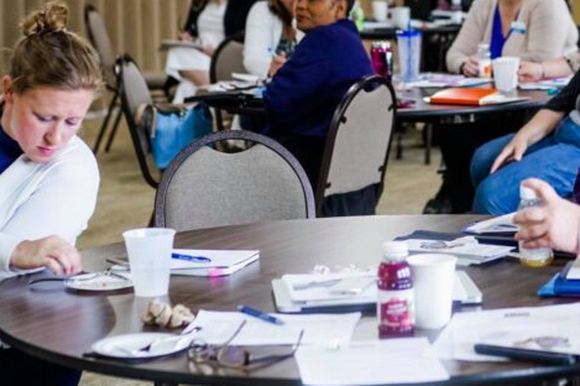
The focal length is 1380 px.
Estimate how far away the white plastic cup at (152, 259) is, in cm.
225.6
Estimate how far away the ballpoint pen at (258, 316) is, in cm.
213.3
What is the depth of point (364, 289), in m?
2.221
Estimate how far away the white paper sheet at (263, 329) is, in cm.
206.2
